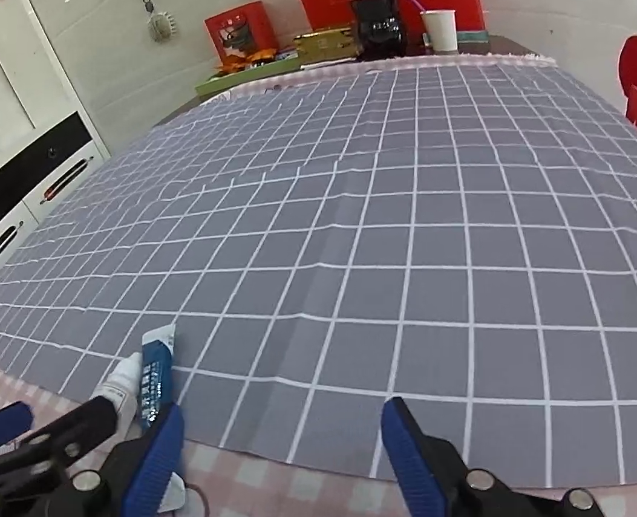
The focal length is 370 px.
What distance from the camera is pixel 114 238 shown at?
33.9 centimetres

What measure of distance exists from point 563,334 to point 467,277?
6.0 centimetres

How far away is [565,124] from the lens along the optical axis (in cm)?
29.8

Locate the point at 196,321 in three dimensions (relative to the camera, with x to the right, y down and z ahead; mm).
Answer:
(-71, 37, 209)

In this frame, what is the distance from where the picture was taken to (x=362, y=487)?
117mm

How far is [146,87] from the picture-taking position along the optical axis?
3.822 ft

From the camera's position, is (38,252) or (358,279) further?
(38,252)

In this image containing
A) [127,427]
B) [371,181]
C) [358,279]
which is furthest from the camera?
[371,181]

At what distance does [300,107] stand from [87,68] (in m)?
1.198

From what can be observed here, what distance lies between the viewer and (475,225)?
21.5 cm

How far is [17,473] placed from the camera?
0.211 ft

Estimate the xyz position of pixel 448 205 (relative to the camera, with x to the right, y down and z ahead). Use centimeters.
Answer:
(8.6, -3.7, 23.5)

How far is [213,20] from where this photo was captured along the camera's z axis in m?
0.887

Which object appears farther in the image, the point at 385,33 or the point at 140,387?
the point at 385,33

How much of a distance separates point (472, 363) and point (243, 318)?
122mm

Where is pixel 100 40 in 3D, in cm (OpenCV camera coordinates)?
(-76.0, -84.9, 103.6)

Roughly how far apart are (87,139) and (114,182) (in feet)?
3.543

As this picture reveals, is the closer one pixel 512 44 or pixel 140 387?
pixel 140 387

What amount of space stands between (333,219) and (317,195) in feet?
0.128

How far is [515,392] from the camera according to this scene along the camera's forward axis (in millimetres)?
130

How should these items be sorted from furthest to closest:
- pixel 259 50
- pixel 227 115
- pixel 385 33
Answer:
pixel 259 50, pixel 385 33, pixel 227 115

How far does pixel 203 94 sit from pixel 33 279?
675mm

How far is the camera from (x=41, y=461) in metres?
0.075
